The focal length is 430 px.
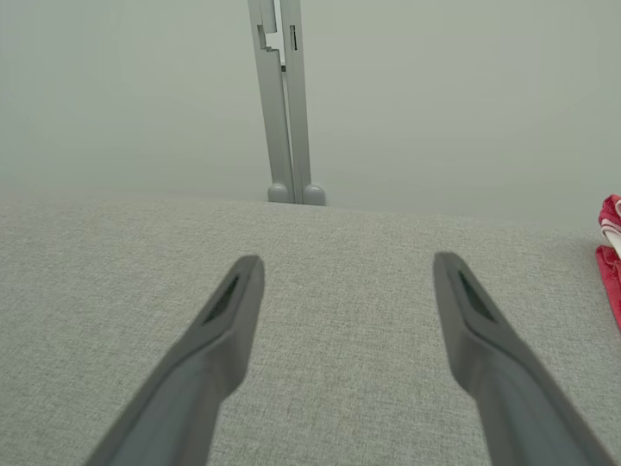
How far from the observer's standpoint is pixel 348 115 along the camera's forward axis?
68.6 cm

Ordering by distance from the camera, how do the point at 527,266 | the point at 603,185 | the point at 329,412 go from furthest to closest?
the point at 603,185
the point at 527,266
the point at 329,412

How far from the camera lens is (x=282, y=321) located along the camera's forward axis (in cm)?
27.6

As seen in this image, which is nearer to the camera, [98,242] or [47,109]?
[98,242]

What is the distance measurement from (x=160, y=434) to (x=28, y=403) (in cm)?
22.7

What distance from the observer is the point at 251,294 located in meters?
0.096

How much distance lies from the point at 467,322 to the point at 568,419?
2.5cm

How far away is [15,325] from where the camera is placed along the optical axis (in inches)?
11.42

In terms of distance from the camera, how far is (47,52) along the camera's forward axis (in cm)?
74.3

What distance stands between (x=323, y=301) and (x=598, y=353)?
16.9 centimetres

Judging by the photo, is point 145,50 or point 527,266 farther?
point 145,50

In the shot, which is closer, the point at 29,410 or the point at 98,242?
the point at 29,410

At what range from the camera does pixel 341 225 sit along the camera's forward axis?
0.391m

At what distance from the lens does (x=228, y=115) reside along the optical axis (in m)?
0.735

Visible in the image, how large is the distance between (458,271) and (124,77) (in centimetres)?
78.0

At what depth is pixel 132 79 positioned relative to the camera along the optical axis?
0.739 m

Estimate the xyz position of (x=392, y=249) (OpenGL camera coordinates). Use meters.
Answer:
(0.067, -0.014, -0.348)

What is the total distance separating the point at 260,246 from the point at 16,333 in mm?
177

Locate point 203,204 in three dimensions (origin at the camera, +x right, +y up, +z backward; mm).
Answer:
(-109, 29, -446)

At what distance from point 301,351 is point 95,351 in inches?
4.97

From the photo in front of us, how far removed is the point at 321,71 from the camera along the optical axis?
66.1 cm

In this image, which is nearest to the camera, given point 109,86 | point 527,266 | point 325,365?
point 325,365

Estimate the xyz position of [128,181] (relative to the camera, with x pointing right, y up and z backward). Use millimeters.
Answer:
(-353, 100, -847)
